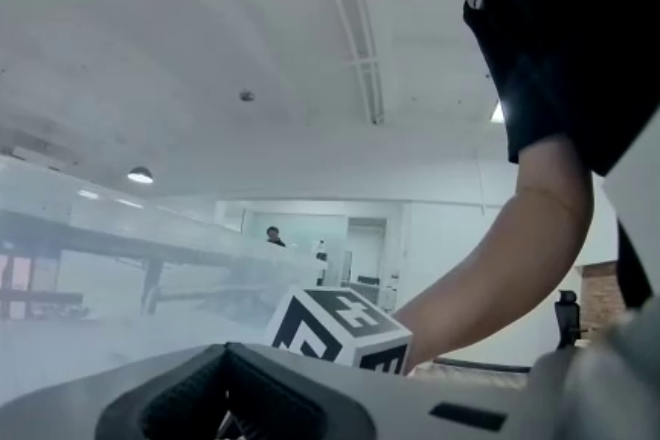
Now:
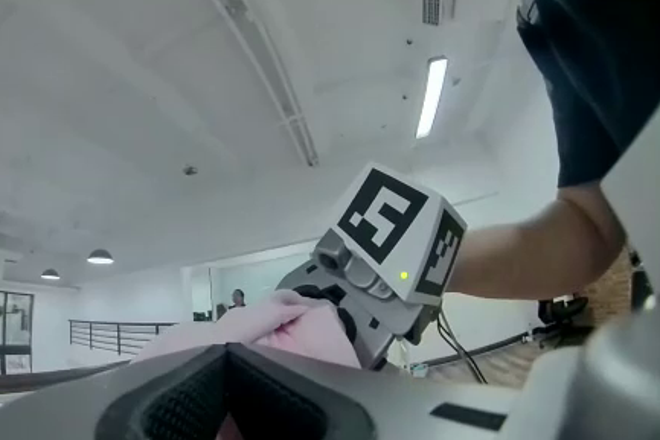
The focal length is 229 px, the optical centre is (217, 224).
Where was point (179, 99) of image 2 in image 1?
[247, 20]
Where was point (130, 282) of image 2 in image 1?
[165, 205]
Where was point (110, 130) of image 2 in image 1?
[170, 44]
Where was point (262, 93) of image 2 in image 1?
[339, 29]
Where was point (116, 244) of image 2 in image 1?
[159, 164]
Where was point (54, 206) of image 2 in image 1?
[103, 119]
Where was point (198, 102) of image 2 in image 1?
[268, 26]
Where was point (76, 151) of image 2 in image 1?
[133, 63]
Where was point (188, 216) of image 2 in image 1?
[234, 150]
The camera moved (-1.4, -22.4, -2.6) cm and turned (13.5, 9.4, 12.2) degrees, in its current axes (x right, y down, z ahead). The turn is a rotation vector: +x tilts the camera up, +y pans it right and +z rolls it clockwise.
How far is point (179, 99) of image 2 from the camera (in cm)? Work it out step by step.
Same point in image 1: (247, 20)
Lens distortion: too large to triangulate
Depth ≈ 259.3 cm
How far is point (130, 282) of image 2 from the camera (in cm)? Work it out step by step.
Same point in image 1: (165, 205)
Lens distortion: small
With the camera's turn undone = (165, 205) rotated by (-13.5, -9.4, -12.2) degrees = (125, 276)
Disparity in y = 276 − 282 = -6 px, too small to triangulate
Depth ≈ 564.5 cm
